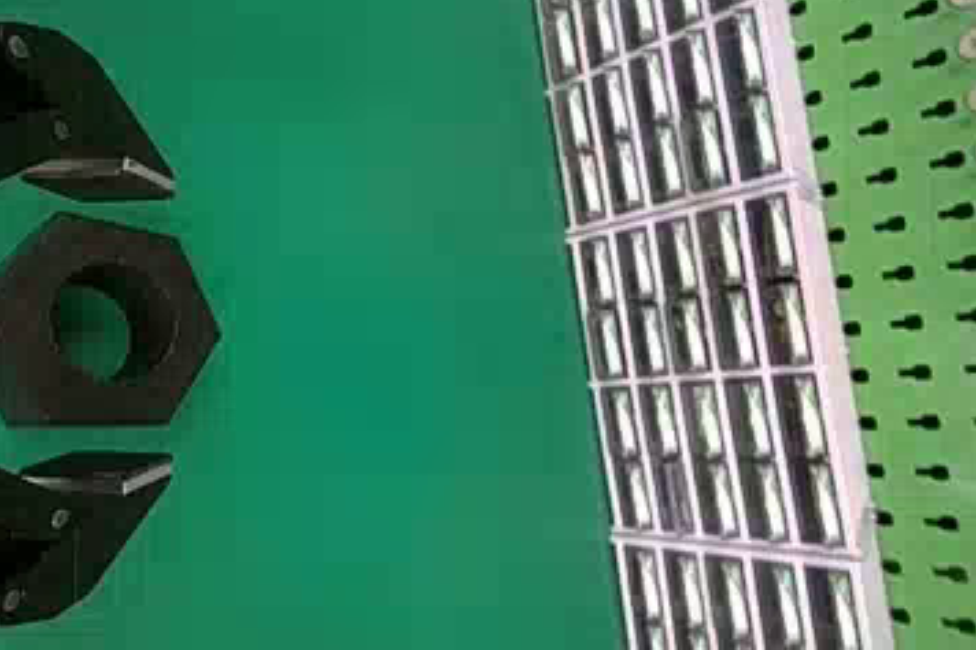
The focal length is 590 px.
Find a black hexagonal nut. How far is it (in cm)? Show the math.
Pixel: (100, 256)
Opposite edges: (86, 220), (86, 423)
Apparent size = 423 - 220 = 203 px
Real size: about 8.1 cm
Distance = focal length * real size / apparent size = 590 * 8.1 / 203 = 23.5 cm
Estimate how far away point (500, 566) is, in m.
0.48
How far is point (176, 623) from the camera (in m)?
0.29
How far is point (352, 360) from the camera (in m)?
0.40
